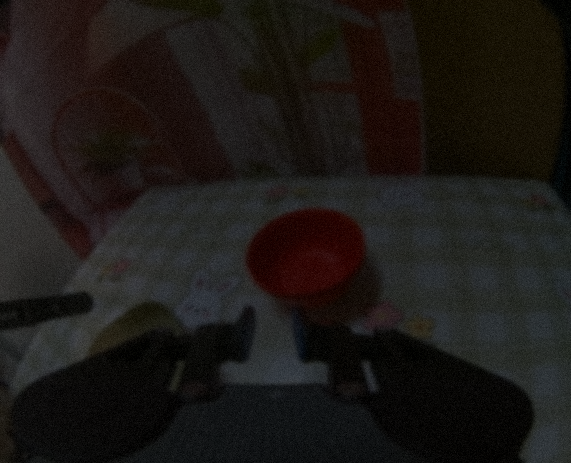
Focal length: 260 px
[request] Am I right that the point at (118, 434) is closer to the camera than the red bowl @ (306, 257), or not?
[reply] yes
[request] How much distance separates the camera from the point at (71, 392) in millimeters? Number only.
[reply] 44
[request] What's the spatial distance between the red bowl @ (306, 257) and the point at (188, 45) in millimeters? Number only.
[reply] 414
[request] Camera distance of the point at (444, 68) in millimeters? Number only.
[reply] 288
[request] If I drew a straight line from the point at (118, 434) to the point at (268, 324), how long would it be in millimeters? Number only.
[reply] 245
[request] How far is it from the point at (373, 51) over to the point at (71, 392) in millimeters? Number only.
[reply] 471
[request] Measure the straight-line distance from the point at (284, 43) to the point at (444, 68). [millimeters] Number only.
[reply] 259
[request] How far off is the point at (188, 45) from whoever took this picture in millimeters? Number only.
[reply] 355
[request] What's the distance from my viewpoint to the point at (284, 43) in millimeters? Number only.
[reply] 335
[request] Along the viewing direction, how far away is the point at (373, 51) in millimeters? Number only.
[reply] 307
